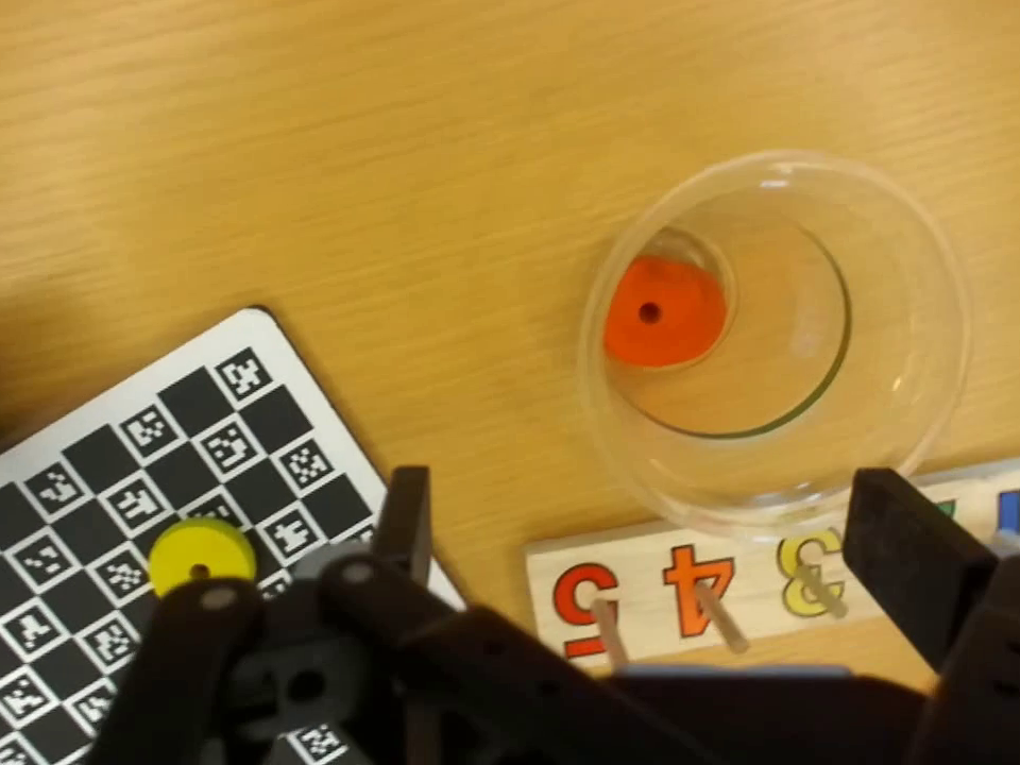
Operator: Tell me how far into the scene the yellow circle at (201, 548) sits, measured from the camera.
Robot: 0.281 m
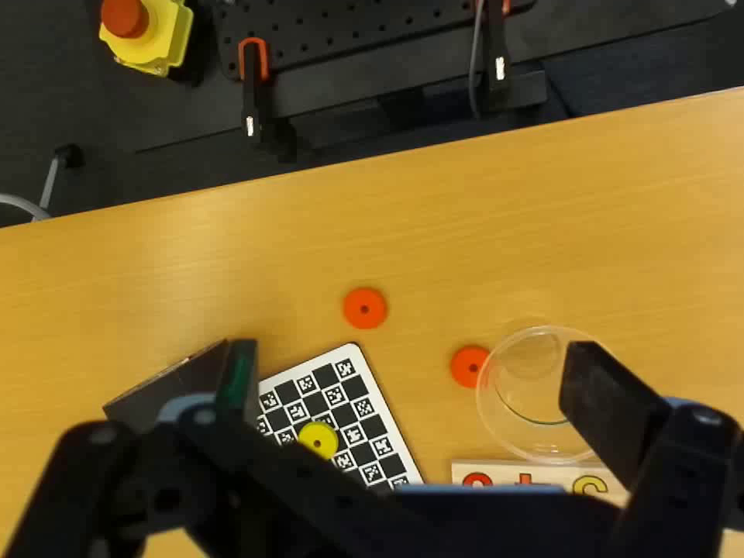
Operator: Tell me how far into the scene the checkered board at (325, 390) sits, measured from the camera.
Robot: 0.523 m
